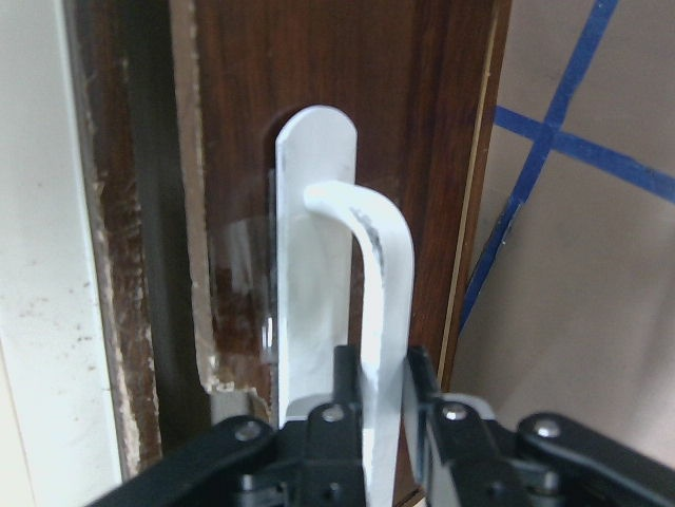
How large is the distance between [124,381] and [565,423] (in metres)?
0.13

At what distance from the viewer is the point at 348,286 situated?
159 mm

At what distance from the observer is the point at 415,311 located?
0.894 feet

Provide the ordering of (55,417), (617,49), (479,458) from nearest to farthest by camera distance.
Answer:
1. (479,458)
2. (55,417)
3. (617,49)

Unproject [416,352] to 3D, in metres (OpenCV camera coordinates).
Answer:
(0.021, 0.030, 0.145)

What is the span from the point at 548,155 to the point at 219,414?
198mm

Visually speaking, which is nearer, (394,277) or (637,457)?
(637,457)

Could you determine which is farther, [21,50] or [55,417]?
[55,417]

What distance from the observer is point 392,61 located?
0.521 feet

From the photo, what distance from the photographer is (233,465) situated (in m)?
0.10

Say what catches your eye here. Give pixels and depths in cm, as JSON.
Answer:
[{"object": "white bar", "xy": [369, 264], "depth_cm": 13.0}]

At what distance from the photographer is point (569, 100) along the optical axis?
0.24m

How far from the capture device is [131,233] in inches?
5.81

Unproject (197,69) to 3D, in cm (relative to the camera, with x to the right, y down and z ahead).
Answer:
(-3.4, -4.1, 11.2)

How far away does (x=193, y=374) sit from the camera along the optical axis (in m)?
0.18

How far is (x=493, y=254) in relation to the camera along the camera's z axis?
0.29m

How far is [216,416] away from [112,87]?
12.5 centimetres

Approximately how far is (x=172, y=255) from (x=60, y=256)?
3.2 cm
